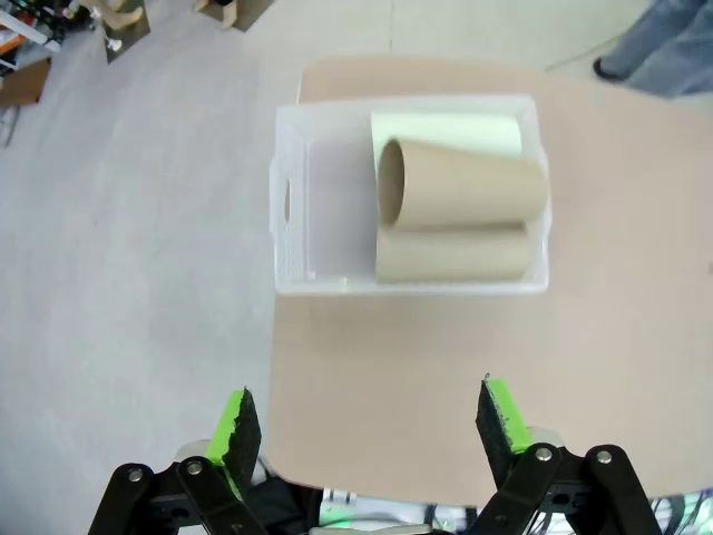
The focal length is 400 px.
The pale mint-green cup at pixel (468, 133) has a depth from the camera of 40.8 centimetres.
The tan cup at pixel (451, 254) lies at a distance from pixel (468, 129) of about 14.0 centimetres.
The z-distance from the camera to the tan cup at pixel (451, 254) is 39.7 centimetres.
